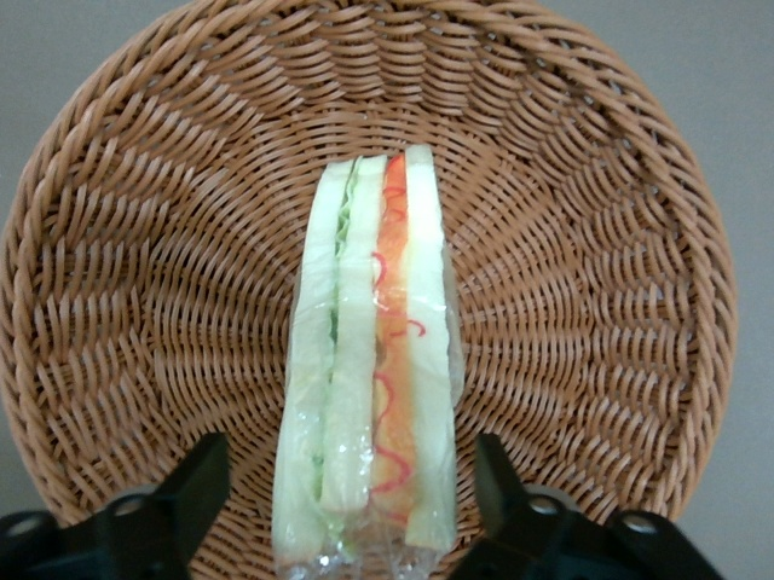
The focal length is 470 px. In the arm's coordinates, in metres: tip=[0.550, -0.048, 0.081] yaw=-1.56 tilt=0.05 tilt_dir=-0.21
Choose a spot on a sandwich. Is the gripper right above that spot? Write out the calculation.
Sandwich: pixel (370, 387)
Going straight down, the gripper lands at: (355, 446)
Gap right in the image ≈ 0.006 m
Gap up in the image ≈ 0.031 m
Image right, in the arm's axes = (cos(yaw), sin(yaw)) = (cos(-1.56), sin(-1.56)) = (0.011, -1.000)
Image up, in the arm's axes = (-sin(yaw), cos(yaw)) = (1.000, 0.011)
Move = gap right × image right + gap up × image up = 0.006 × (0.011, -1.000) + 0.031 × (1.000, 0.011) = (0.031, -0.006) m
Target = tip + move = (0.550, -0.048) + (0.031, -0.006) = (0.581, -0.054) m
Distance to move = √(0.031² + (-0.006)²) = 0.032 m
Lined up (within 0.02 m)? 0.032 ≥ 0.02, so no
